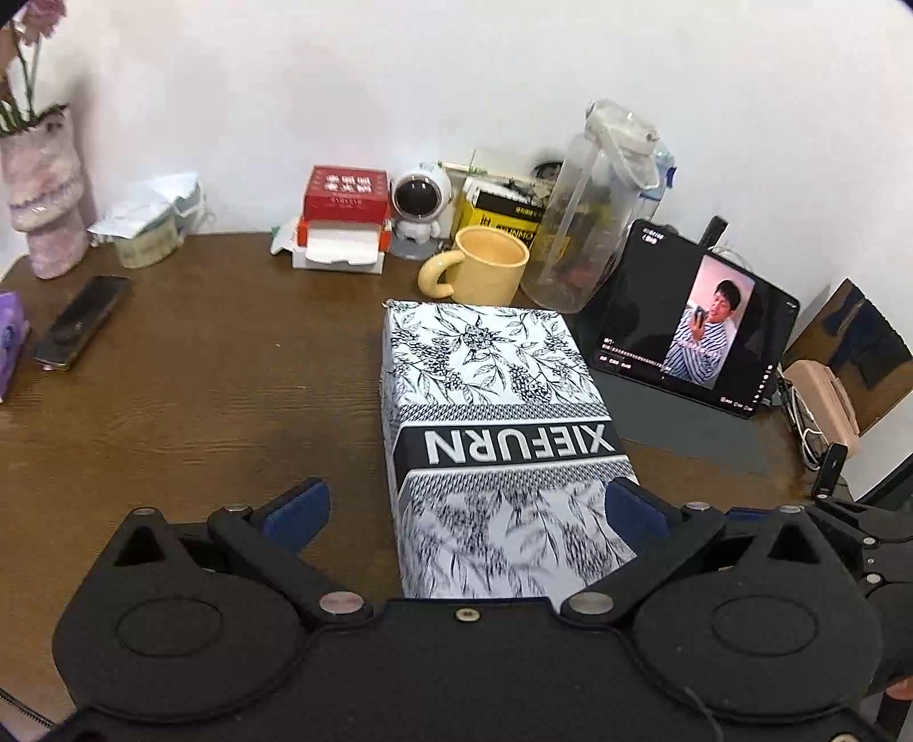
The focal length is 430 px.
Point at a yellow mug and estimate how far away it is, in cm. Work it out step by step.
Pixel: (486, 263)
Endpoints: (432, 257), (522, 273)
Size in pixels = √((522 - 432)² + (273 - 257)²) = 91 px
Actual size ≈ 10.5 cm
Distance = focal length · actual size / size in pixels = 430 · 10.5 / 91 = 49.6 cm
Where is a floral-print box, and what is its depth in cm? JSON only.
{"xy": [502, 444], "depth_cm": 25.6}
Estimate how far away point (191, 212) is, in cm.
44.5
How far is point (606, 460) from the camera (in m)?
0.268
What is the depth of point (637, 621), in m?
0.053
